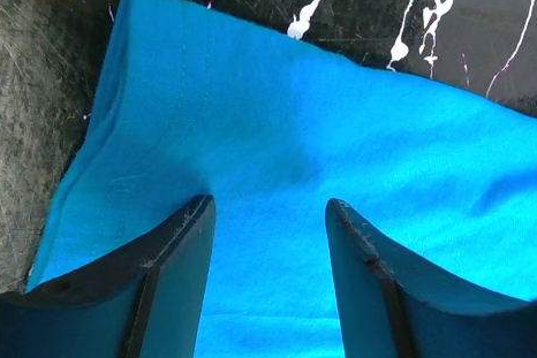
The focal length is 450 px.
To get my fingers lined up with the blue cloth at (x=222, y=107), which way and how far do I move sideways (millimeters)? Estimate: 13 mm left.
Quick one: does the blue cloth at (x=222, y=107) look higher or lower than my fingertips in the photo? In the photo, the blue cloth at (x=222, y=107) appears higher than the fingertips.
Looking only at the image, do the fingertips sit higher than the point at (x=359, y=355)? Yes.
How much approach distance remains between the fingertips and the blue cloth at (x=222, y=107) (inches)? 0.5 in or so.
